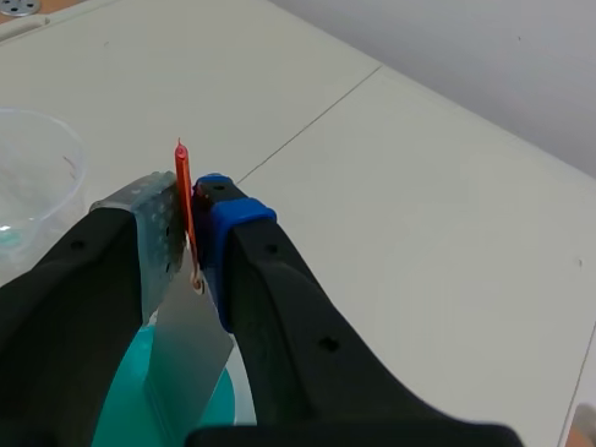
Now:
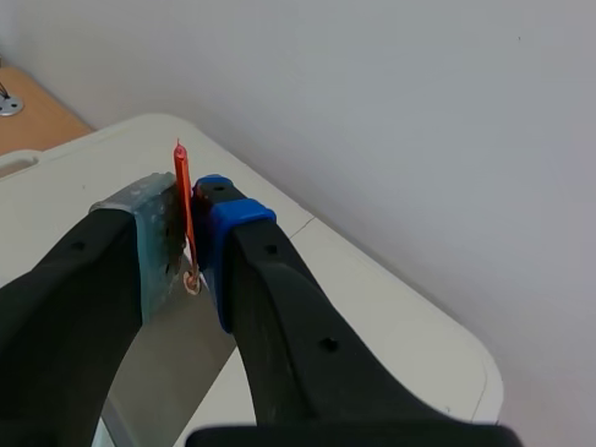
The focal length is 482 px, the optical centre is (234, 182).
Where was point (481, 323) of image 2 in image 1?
[592, 179]
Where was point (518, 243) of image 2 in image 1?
out of view
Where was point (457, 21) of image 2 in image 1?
out of view
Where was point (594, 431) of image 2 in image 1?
out of view
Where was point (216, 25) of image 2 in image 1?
out of view
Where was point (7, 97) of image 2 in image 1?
out of view
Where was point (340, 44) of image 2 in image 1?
out of view
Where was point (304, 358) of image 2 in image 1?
on the gripper
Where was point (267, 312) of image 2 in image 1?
on the gripper
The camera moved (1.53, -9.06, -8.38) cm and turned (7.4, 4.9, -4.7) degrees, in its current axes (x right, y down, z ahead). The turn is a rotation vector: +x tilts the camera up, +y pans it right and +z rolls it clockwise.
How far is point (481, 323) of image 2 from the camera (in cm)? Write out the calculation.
Match in image 1: (592, 179)
Lens distortion: too large to triangulate
Depth ~ 62.2 cm
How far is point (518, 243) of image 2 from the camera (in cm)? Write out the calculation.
Match in image 1: out of view, so can't triangulate
Depth ~ 55.4 cm
